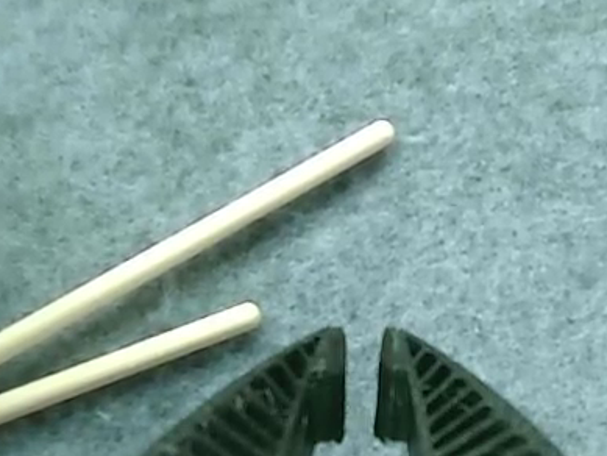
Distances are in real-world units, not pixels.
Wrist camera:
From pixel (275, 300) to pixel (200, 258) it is 2.6 centimetres.
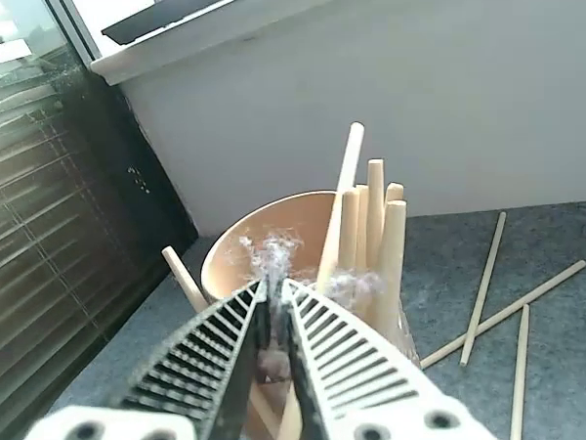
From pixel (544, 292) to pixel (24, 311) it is 52.4 centimetres.
